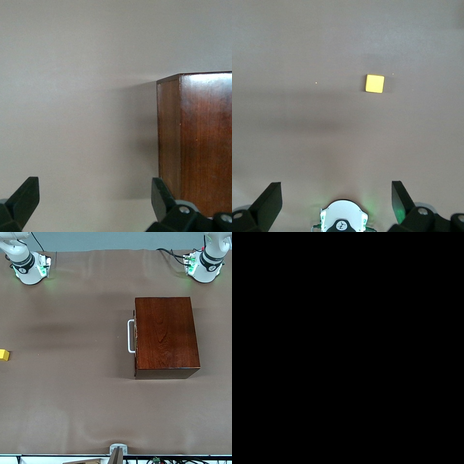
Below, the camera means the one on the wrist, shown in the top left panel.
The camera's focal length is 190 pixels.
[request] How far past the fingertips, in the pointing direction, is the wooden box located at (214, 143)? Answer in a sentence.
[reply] That'd be 27.1 centimeters.
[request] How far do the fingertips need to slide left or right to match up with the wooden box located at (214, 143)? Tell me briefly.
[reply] Roughly 25.6 centimeters to the right.
